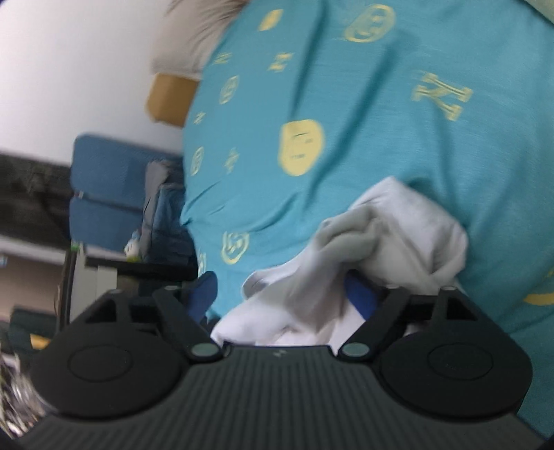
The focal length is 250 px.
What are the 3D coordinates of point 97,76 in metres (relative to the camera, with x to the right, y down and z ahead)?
(-0.869, -0.646, 0.869)

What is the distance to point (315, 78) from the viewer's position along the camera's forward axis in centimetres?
33.8

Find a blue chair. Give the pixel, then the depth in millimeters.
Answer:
(114, 187), 1260 millimeters

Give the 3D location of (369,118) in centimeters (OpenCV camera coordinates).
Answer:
(9.5, -10.0, 25.1)

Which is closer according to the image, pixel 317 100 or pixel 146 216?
pixel 317 100

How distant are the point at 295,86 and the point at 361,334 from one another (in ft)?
1.202

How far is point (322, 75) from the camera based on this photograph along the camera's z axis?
12.89 inches

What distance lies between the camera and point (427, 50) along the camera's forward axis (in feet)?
0.692

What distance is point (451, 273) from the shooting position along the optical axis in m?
0.112

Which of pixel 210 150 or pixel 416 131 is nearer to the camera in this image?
pixel 416 131

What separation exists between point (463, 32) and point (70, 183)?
5.928ft

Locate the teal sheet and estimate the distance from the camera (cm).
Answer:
(364,104), 26.1 cm

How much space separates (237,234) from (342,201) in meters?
0.187

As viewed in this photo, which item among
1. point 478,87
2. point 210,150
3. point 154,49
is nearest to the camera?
point 478,87

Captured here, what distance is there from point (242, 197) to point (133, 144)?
3.717 ft

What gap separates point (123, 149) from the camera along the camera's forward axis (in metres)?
1.151

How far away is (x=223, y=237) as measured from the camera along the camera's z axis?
1.361 feet

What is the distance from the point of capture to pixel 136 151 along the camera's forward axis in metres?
1.182

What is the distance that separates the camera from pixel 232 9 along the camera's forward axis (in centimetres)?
68.8
